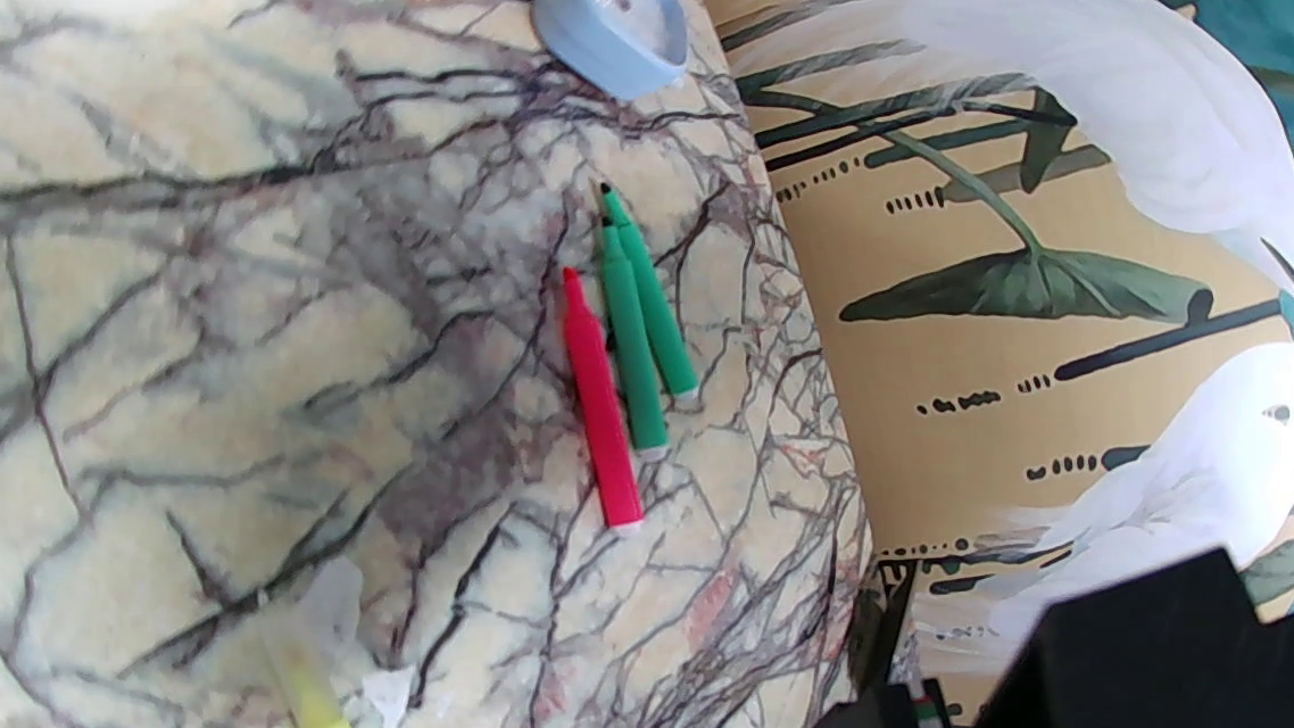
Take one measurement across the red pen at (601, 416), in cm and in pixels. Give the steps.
Actual size ≈ 11.7 cm
Endpoints: (568, 268), (626, 525)
Apparent size = √((626 - 568)² + (525 - 268)²) = 263 px
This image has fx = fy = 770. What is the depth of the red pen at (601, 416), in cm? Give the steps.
Distance = focal length · actual size / apparent size = 770 · 11.7 / 263 = 34.3 cm
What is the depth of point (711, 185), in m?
0.501
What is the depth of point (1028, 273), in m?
0.593
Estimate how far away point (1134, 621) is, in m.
0.071
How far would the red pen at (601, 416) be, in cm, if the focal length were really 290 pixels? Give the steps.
Distance = focal length · actual size / apparent size = 290 · 11.7 / 263 = 12.9 cm
